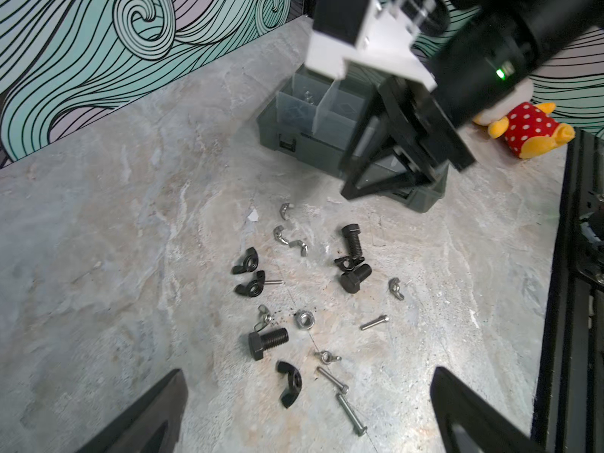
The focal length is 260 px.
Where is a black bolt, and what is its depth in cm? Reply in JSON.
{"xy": [273, 338], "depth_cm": 27.1}
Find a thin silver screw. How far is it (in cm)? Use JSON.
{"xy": [361, 430], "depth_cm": 24.7}
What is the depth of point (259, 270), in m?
0.31
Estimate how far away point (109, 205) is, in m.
0.34
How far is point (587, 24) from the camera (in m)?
0.15
